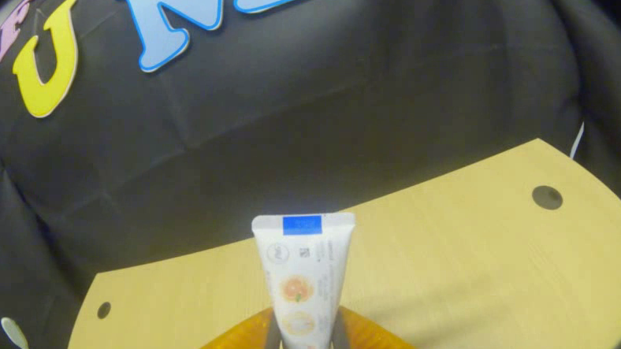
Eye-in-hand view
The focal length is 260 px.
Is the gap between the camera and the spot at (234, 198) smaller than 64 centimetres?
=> Yes.
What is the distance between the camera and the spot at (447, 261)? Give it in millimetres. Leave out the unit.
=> 246
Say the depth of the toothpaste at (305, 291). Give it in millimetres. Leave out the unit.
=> 97
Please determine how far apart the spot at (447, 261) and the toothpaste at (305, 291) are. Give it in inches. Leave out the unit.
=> 8.9
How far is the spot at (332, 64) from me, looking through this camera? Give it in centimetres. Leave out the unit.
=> 34.5
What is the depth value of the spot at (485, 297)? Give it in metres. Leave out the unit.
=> 0.186
